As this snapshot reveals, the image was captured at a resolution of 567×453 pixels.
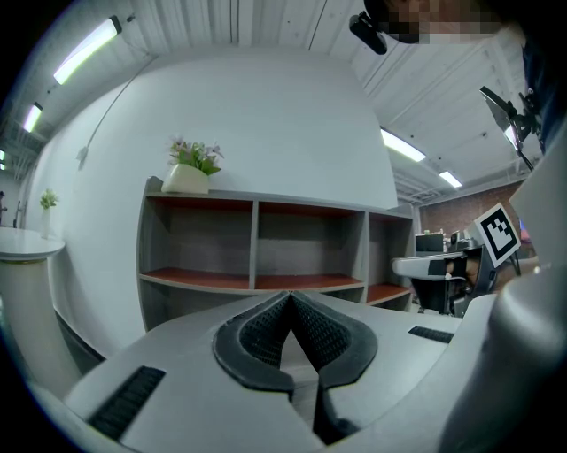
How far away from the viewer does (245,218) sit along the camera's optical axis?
0.41 meters

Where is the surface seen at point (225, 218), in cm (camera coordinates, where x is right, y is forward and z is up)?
(-19.1, 40.2, 2.2)

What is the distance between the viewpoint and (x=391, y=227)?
492 millimetres

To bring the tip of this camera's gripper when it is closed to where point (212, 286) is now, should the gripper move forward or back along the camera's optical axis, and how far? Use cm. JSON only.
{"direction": "forward", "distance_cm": 15.8}

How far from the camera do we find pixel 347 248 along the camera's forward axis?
42.9 cm

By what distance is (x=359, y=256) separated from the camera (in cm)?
37.0

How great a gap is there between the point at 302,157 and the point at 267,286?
1.504 ft

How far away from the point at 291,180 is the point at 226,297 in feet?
1.50

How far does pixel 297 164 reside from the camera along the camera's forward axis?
18.63 inches

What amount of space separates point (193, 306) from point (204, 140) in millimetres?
606

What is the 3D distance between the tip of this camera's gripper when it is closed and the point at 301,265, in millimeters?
337

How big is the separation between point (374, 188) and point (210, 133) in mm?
735

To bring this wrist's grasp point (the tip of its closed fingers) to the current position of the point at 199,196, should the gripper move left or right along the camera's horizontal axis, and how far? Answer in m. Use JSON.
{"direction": "left", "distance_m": 0.209}

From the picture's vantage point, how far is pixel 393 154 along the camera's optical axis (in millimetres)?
2035

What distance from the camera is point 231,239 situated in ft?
1.31

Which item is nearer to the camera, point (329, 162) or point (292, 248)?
point (292, 248)

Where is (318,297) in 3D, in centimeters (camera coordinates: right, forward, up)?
(2.5, 9.4, -5.6)

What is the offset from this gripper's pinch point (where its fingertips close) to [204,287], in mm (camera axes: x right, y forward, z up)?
(-192, 148, -87)

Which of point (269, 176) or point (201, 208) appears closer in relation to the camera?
point (201, 208)

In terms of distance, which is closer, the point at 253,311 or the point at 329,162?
the point at 253,311

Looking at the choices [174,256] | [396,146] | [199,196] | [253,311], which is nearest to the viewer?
[253,311]

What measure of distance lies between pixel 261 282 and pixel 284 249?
136 mm

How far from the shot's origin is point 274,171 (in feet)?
1.49

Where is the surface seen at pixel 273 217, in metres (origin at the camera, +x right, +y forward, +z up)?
(-0.041, 0.435, 0.028)

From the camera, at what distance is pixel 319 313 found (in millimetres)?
72

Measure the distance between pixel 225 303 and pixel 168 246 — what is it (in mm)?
262

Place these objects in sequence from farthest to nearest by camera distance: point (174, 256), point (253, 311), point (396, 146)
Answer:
1. point (396, 146)
2. point (174, 256)
3. point (253, 311)
